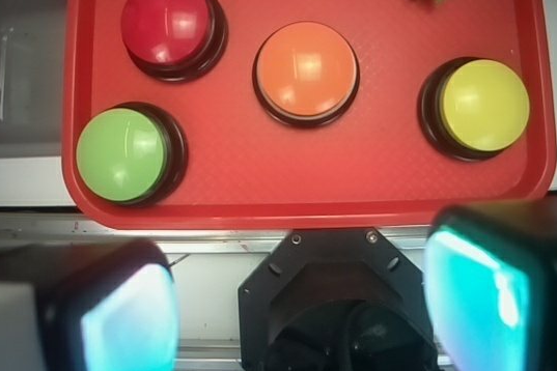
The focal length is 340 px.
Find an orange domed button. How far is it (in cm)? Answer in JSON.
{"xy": [304, 70], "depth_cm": 25.6}
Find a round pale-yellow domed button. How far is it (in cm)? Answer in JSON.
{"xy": [483, 106], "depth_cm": 25.8}
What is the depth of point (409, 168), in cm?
29.0
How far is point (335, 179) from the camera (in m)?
0.29
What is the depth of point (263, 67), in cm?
25.9
